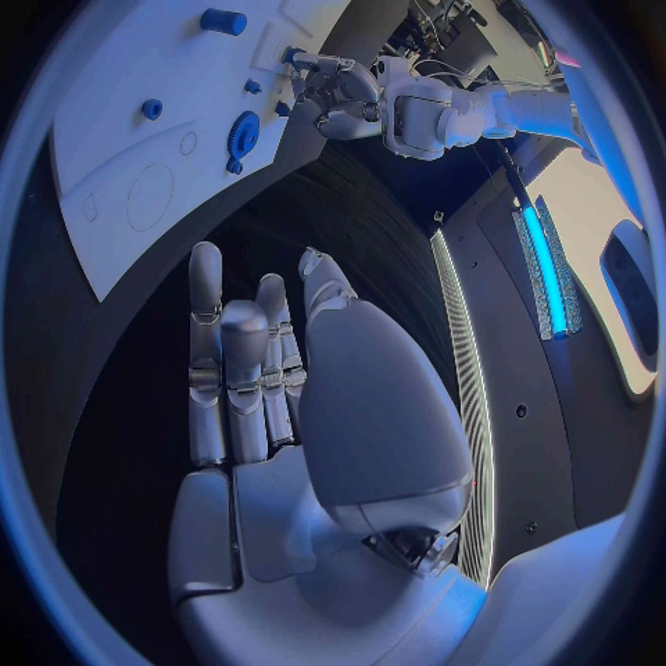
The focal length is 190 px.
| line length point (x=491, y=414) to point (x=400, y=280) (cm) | 112 |
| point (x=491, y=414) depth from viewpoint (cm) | 104 |
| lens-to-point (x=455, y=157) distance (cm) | 181 |
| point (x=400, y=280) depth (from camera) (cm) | 144 |
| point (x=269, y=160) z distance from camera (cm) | 34 |
